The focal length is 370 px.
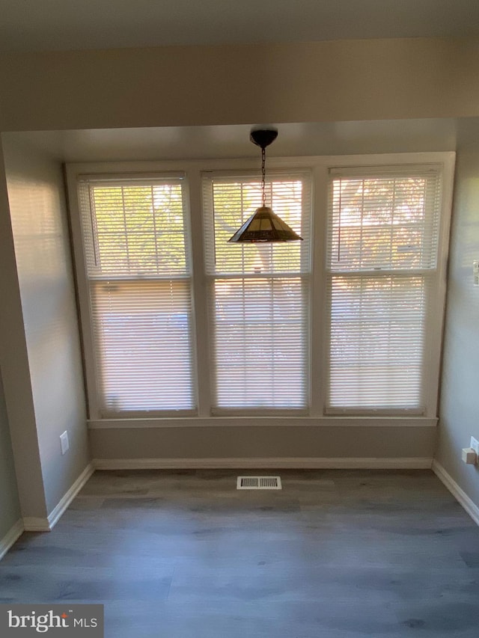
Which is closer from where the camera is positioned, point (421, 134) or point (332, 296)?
point (421, 134)

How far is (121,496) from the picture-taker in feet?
8.07

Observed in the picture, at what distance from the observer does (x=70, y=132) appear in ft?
5.93

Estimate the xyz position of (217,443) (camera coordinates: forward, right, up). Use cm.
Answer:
(275, -17, -93)

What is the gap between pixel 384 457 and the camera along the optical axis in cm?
270

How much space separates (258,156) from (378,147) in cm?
74

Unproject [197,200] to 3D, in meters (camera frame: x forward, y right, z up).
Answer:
(2.46, -0.28, 0.80)

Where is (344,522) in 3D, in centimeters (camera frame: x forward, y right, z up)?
(216, 62, -120)

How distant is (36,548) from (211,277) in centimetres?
189

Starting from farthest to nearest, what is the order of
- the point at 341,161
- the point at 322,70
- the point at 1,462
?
the point at 341,161 > the point at 1,462 > the point at 322,70

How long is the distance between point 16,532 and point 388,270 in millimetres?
2800

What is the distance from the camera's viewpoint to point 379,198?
7.96ft

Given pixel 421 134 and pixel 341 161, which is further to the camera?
pixel 341 161

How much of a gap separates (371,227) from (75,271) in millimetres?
2057

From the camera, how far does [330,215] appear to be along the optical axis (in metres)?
2.46

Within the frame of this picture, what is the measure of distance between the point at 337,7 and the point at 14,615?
2.83 meters

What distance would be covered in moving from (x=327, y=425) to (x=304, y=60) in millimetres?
2234

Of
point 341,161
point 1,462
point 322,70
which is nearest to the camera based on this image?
point 322,70

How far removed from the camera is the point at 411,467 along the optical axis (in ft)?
8.84

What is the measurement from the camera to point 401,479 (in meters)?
2.56

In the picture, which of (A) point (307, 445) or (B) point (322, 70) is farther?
(A) point (307, 445)

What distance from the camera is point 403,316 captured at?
255 centimetres

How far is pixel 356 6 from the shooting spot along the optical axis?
142 cm
